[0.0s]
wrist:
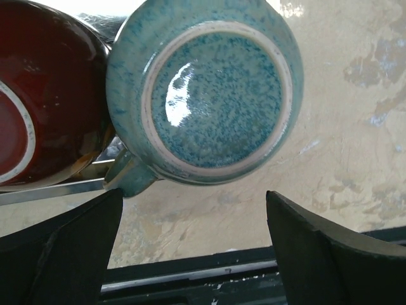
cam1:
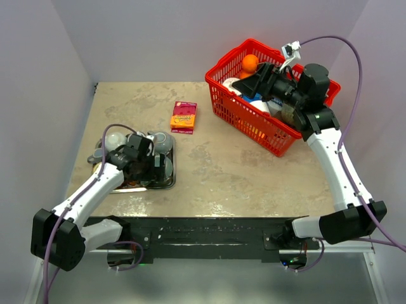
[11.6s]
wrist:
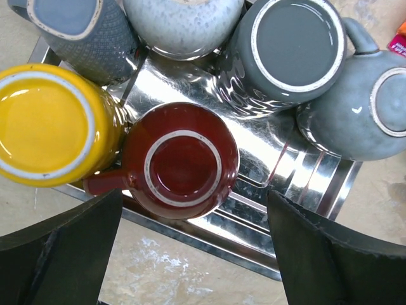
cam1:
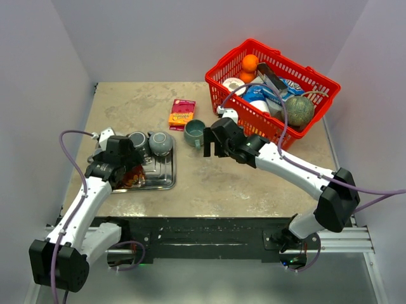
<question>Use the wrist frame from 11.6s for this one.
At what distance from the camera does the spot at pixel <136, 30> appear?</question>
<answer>0.193 m.</answer>
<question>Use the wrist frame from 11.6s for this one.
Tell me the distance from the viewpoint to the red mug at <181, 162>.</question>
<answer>0.176 m.</answer>
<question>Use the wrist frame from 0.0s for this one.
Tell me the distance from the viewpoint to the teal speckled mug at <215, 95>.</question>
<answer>0.110 m.</answer>
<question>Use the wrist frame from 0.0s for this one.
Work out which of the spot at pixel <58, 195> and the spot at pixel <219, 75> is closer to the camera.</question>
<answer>The spot at pixel <219, 75>.</answer>
